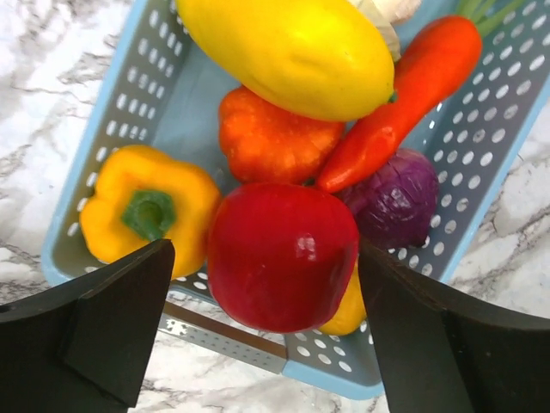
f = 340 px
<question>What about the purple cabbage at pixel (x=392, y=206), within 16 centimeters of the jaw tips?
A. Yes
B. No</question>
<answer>A</answer>
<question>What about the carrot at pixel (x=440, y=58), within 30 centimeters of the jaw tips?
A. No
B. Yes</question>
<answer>B</answer>
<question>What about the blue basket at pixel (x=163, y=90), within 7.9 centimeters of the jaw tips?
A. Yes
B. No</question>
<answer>B</answer>
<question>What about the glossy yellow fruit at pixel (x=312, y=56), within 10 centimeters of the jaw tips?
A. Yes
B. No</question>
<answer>A</answer>
